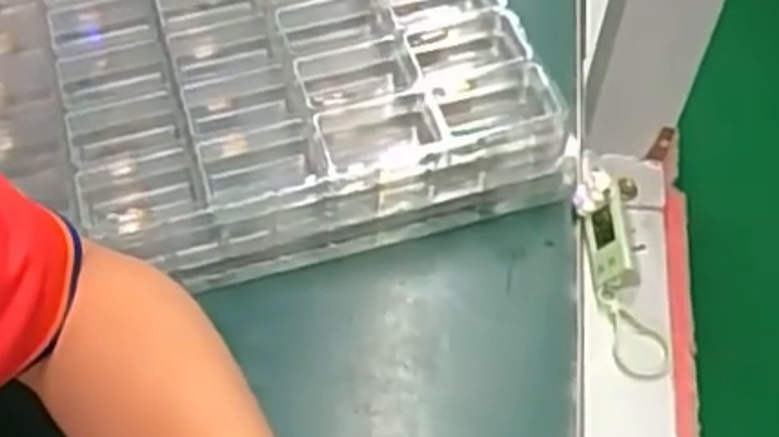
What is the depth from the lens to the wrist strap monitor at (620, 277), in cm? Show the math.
Edges: (585, 160), (649, 381)
Physical size across the view ≈ 10.6 cm
Apparent size = √((649 - 585)² + (381 - 160)²) = 230 px
Focal length ≈ 1020 px
Distance from the camera = focal length · physical size / apparent size = 1020 · 10.6 / 230 = 47.0 cm
